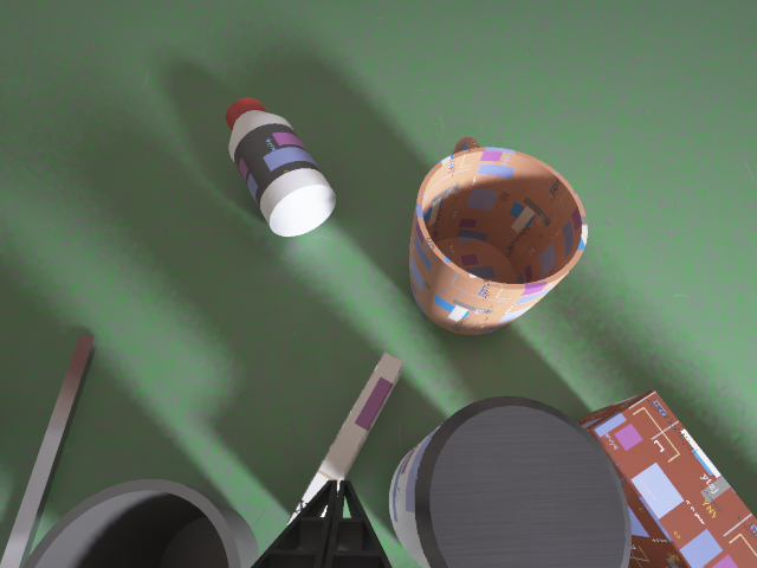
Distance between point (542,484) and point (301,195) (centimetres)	21
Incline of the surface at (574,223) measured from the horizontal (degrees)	90
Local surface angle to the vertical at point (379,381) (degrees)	90
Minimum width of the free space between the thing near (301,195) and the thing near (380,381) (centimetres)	11
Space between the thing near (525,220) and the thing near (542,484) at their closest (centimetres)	6
